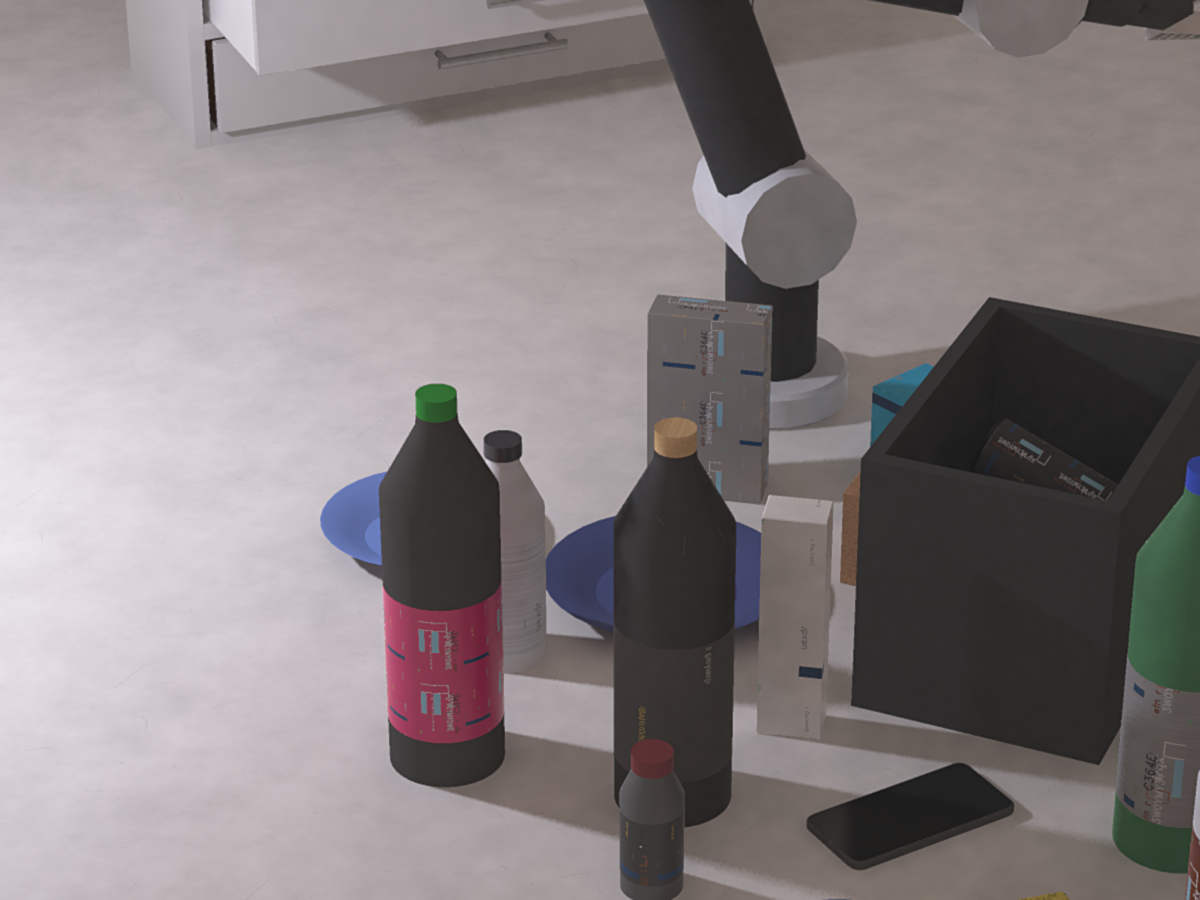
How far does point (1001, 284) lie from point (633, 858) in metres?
1.065

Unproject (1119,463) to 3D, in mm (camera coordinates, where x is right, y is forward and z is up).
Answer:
(426, 2671, -11)

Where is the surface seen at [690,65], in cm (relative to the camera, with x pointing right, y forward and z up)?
(7.7, 277.2, 32.7)

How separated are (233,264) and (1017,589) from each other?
1096 millimetres

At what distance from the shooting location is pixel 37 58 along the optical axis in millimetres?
3715

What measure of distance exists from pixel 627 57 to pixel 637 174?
0.259m

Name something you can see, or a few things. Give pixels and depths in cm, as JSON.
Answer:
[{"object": "box", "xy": [794, 616], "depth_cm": 244.4}, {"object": "phone", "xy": [909, 816], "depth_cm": 239.1}]

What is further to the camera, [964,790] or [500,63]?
[500,63]

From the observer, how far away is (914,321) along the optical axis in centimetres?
312.0

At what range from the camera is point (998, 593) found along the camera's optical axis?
2431mm

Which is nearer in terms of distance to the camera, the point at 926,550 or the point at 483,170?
the point at 926,550

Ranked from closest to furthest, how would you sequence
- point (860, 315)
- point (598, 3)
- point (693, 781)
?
point (693, 781) → point (860, 315) → point (598, 3)

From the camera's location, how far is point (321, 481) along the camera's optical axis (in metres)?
2.850

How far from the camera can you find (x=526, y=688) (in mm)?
2558

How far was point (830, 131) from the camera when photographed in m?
3.523

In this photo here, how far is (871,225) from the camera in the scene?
3.311 metres

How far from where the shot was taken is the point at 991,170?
343.1 cm

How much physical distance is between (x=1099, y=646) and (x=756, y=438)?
46.3 centimetres
